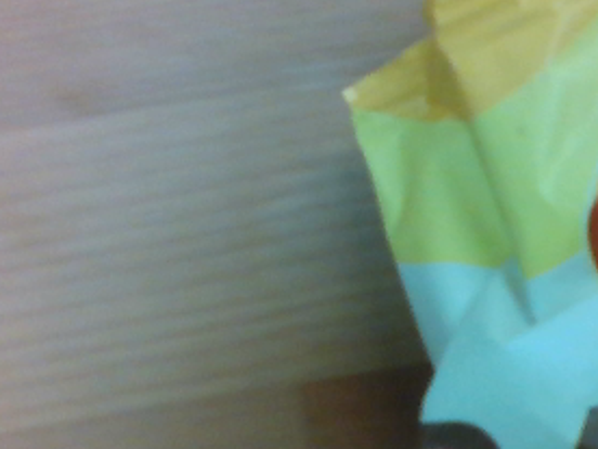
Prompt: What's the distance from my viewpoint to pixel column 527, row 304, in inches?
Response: 4.2 in

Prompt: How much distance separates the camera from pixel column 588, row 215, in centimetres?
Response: 10.5 cm

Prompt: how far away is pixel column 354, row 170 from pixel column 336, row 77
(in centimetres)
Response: 1.2 cm

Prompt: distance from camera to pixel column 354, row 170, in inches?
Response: 6.6 in

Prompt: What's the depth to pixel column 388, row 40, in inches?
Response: 6.4 in

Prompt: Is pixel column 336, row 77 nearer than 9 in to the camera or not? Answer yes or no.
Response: Yes

